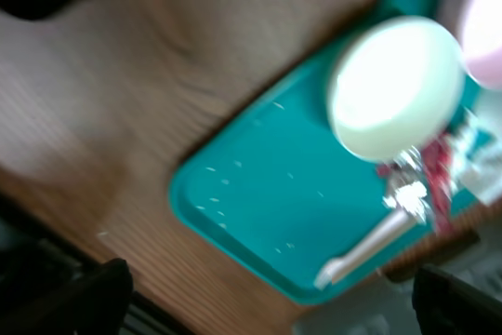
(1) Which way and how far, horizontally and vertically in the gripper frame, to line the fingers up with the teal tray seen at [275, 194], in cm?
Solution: Move the gripper 0.2 cm right and 9.6 cm down.
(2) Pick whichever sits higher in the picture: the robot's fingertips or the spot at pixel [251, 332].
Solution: The robot's fingertips are higher in the picture.
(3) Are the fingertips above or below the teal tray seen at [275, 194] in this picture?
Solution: In the picture, the fingertips are below the teal tray seen at [275, 194].
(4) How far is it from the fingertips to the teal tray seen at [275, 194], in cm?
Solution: I estimate 23.1 cm.
